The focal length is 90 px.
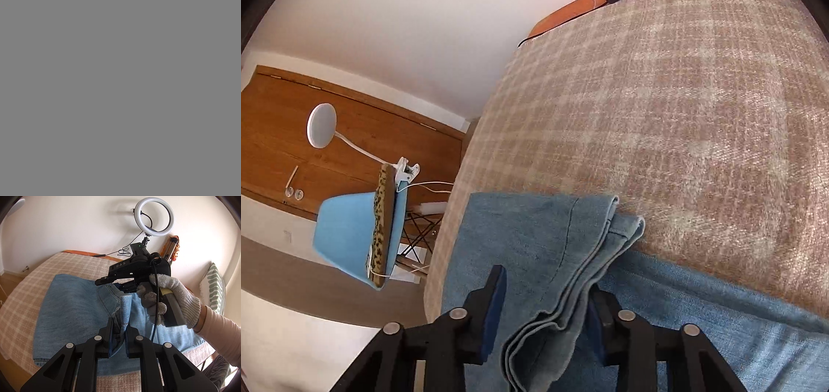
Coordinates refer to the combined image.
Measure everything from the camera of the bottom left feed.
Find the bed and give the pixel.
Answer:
(22, 292)

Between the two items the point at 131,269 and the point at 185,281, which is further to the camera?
the point at 185,281

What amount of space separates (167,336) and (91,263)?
0.431 m

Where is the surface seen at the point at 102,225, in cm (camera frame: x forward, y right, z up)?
(43.9, -9.6, 42.9)

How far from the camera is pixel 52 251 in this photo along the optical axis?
0.510m

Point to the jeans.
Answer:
[72, 304]

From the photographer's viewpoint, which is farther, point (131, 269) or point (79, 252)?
point (79, 252)

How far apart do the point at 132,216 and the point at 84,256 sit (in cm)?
38.2

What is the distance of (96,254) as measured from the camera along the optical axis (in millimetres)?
551

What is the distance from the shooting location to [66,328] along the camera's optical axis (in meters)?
0.160

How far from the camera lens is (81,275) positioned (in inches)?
12.80

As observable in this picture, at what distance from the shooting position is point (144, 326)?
229mm

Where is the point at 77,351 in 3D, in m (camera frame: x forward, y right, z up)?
(0.061, -0.034, -0.046)

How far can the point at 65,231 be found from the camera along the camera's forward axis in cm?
43.3

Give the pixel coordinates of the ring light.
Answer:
(155, 217)

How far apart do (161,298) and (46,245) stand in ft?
2.631

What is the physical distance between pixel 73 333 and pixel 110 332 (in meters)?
0.115

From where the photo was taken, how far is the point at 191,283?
731mm

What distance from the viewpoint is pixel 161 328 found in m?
0.241

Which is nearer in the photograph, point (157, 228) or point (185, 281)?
point (157, 228)
